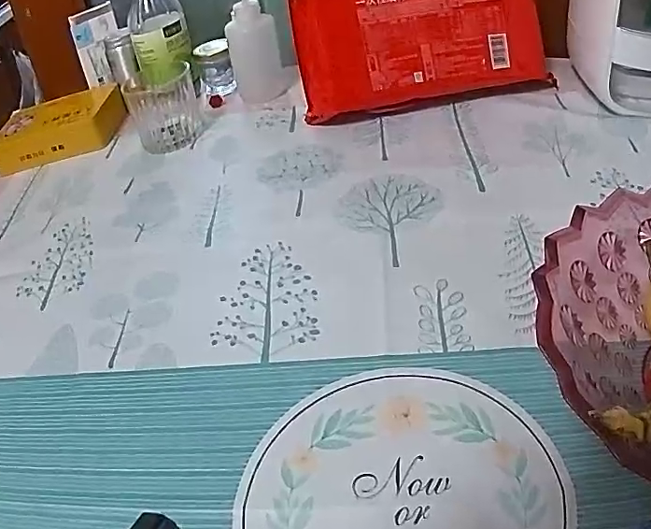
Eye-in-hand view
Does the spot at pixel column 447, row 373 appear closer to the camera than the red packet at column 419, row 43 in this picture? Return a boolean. True
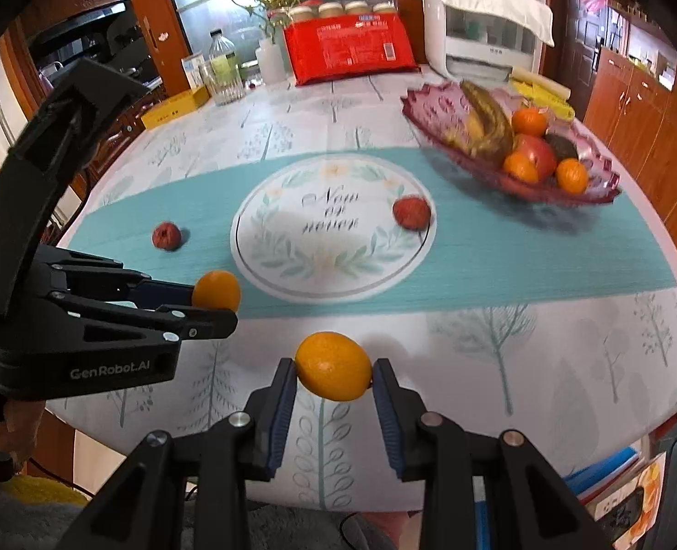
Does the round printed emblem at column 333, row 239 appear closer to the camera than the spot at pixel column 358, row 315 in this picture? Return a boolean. False
